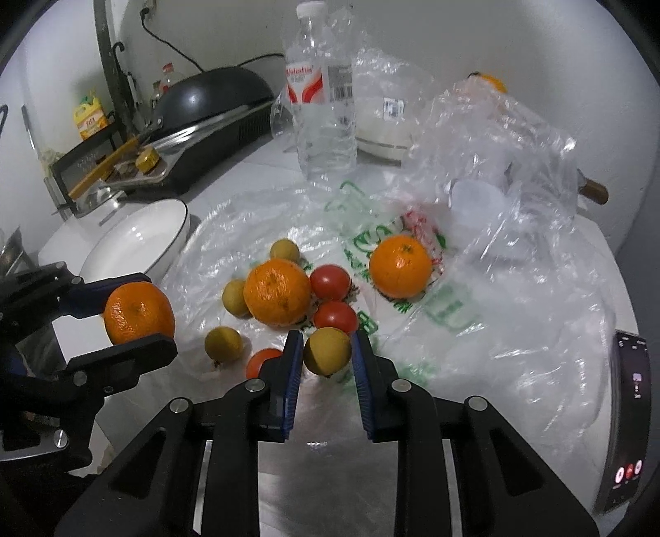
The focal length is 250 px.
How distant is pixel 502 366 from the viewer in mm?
126

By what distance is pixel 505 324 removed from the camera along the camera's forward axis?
0.463 ft

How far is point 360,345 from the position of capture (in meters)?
0.106

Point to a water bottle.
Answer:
[326, 107]

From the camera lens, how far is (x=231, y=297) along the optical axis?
171 mm

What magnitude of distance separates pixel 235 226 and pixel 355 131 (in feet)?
0.557

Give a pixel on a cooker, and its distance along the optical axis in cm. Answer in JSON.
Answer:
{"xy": [221, 141], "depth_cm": 37.7}

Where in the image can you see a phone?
[629,413]

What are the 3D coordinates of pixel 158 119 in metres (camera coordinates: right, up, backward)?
(-0.336, 0.301, -0.357)

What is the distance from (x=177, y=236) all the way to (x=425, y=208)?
22.1 cm

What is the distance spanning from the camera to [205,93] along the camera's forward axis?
36.3cm

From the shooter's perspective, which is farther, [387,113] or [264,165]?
[264,165]

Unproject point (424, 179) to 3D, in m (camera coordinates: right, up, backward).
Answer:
(0.071, 0.065, -0.167)

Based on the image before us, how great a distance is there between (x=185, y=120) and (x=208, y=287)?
0.386 metres

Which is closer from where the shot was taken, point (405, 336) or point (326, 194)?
point (405, 336)

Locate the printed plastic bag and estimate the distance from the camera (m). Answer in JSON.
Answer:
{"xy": [413, 306], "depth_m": 0.173}

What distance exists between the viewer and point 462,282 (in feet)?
0.541

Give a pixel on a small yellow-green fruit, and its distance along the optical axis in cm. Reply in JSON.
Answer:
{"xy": [327, 350], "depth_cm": 11.8}

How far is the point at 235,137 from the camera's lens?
16.21 inches

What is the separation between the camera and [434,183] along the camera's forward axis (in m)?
0.157

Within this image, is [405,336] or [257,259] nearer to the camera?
[405,336]

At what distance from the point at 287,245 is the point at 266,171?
0.214m
